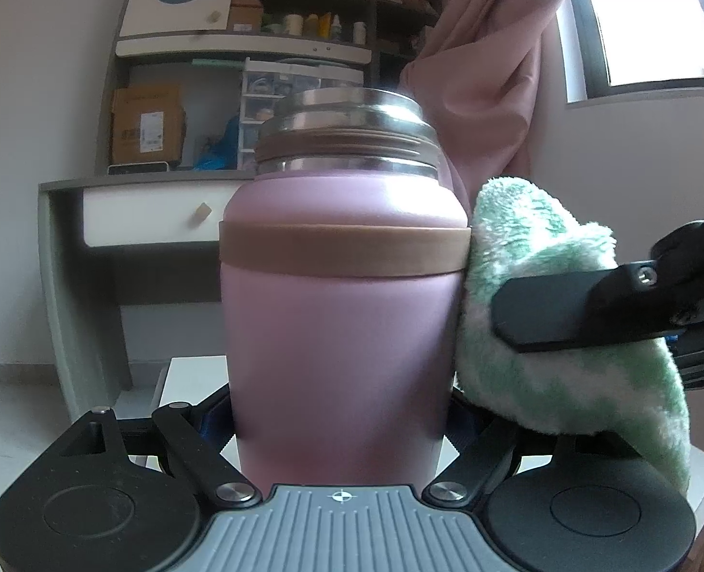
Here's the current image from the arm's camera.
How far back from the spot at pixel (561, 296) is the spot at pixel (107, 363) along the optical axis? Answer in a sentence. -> The spot at pixel (107, 363) sits 89.5 cm further back.
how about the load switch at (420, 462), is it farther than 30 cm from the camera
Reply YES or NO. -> This photo doesn't show any load switch.
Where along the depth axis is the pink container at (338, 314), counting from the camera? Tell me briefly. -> Close to 8.4 cm.
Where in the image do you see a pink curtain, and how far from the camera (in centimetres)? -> (488, 64), 77.2 cm
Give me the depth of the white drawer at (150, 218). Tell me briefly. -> About 65.9 cm.
